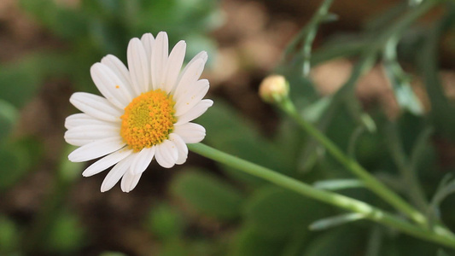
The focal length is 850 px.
**Planning a pinch grasp on the white daisy flower: how wide is it?
A: 0.08 metres
B: 0.02 metres
C: 0.04 metres
D: 0.05 metres**
C

**Could you estimate how far the white daisy flower is from the camera?
A: 0.18 metres
B: 0.12 metres**
A

